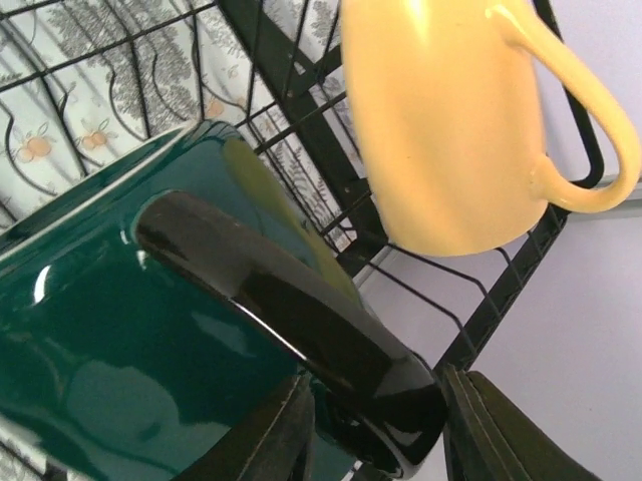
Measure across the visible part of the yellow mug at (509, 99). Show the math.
True size ≈ 8.6 cm
Edge pixels: (359, 140), (594, 77)
Size in pixels = √((594 − 359)² + (140 − 77)²) = 243 px
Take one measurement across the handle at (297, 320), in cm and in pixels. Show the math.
True size ≈ 7.2 cm
Edge pixels: (169, 193), (429, 451)
Size in pixels = √((429 − 169)² + (451 − 193)²) = 366 px
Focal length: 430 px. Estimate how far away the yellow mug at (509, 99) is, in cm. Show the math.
Distance = focal length × true size / size in pixels = 430 × 8.6 / 243 = 15.2 cm
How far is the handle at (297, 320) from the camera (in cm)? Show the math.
Distance = focal length × true size / size in pixels = 430 × 7.2 / 366 = 8.5 cm
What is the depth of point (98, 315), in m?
0.086
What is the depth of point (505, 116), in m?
0.156
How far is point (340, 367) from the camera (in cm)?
8.0
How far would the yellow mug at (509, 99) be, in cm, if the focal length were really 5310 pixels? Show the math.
Distance = focal length × true size / size in pixels = 5310 × 8.6 / 243 = 187.9 cm
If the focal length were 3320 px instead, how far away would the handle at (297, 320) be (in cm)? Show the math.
Distance = focal length × true size / size in pixels = 3320 × 7.2 / 366 = 65.3 cm
